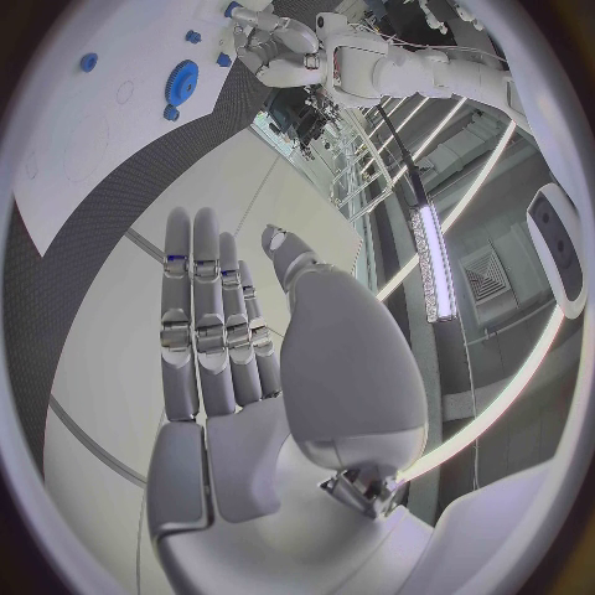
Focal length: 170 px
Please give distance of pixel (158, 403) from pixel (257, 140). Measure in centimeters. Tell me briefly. Straight line: 191 centimetres.
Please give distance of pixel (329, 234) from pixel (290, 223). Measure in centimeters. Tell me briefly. Straight line: 40 centimetres.
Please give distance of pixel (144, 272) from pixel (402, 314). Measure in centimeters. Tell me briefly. Straight line: 311 centimetres.
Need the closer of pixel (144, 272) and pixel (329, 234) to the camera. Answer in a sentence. Pretty sure it's pixel (144, 272).
